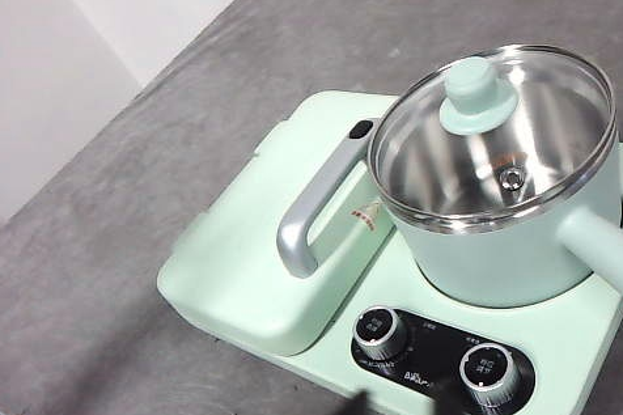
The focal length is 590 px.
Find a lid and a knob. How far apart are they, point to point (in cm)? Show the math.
Lid: at (499, 135), depth ≈ 35.0 cm
Knob: at (380, 335), depth ≈ 39.3 cm
Offset in the image plane ≈ 14.3 cm
Depth offset = 39.3 − 35.0 = 4.3 cm
Total distance = √(offset in the image plane² + depth offset²) = √(14.3² + 4.3²) = 14.9 cm
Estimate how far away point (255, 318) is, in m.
0.43
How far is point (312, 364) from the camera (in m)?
0.42
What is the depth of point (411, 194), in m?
0.40
